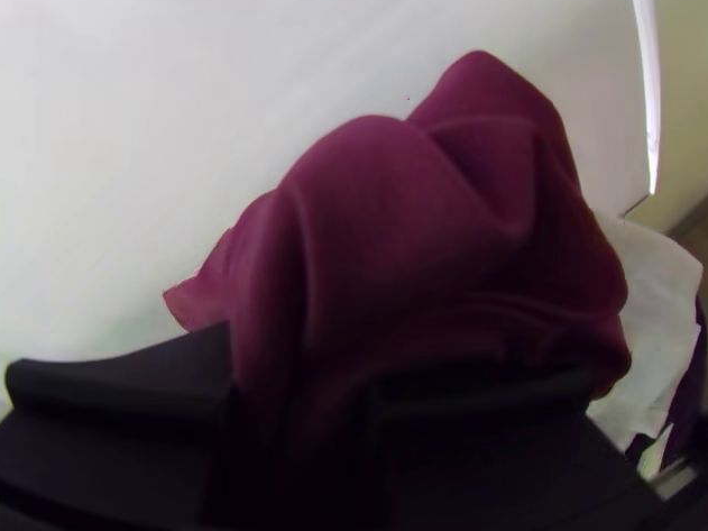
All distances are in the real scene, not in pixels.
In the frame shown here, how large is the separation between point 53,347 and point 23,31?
0.680 m

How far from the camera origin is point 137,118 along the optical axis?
31.2cm

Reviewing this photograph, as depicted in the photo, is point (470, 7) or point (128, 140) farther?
point (128, 140)

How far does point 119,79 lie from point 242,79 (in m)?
0.118

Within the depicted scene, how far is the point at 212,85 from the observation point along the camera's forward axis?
308 mm

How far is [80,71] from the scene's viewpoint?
0.817ft

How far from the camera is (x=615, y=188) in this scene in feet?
1.374

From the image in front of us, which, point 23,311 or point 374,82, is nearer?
point 374,82

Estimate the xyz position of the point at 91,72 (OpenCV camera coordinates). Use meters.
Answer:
(-0.234, -0.169, 0.254)

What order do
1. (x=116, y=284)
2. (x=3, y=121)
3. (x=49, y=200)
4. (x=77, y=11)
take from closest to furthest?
(x=77, y=11)
(x=3, y=121)
(x=49, y=200)
(x=116, y=284)

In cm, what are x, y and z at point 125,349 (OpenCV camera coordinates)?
(-45.5, 18.7, 67.4)

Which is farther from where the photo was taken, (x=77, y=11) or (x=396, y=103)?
(x=396, y=103)

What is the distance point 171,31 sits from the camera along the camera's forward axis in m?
0.253

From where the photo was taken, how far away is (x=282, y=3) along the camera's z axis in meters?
0.261

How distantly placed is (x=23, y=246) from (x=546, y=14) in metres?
0.726

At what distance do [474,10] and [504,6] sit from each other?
35 mm

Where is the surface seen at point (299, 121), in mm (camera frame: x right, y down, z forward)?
(-53, -143, 364)

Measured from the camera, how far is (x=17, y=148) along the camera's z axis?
0.282 metres

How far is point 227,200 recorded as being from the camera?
42.7 centimetres

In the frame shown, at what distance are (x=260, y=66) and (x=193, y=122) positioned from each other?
0.090m

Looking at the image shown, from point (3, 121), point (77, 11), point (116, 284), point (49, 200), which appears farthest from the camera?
point (116, 284)

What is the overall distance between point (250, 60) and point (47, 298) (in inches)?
21.04

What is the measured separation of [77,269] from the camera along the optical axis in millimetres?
467
